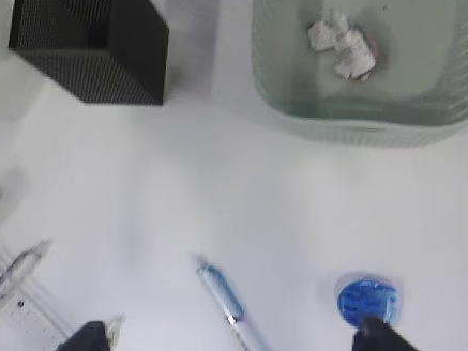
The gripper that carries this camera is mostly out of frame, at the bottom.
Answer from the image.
[INFO] in-plane offset from the tool axis to the pen holder at column 105, row 54: 7.3 centimeters left and 3.2 centimeters up
[INFO] TCP approach distance the pen holder at column 105, row 54: 25.6 centimeters
[INFO] the white pen at column 212, row 276 depth (from camera): 40.5 centimeters
[INFO] TCP lateral offset to the white pen at column 212, row 276: 0.7 centimeters left
